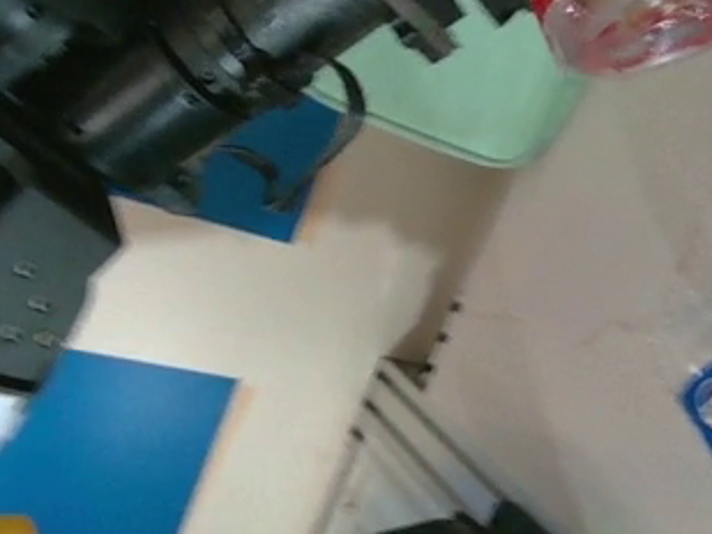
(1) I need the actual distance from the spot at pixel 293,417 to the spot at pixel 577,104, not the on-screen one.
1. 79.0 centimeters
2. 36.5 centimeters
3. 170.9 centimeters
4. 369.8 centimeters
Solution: 2. 36.5 centimeters
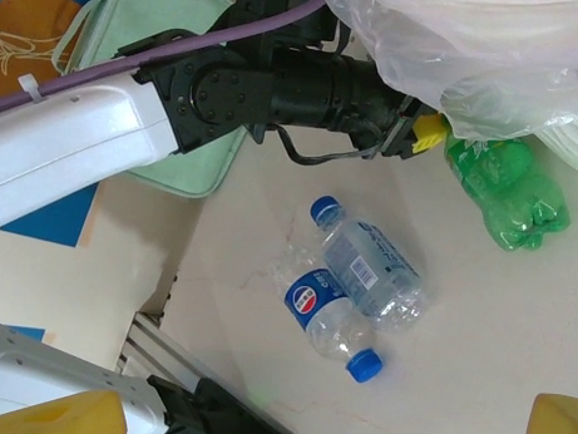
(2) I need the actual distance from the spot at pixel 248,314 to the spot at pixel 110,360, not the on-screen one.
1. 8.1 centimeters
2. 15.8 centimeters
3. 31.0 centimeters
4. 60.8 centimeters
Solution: 3. 31.0 centimeters
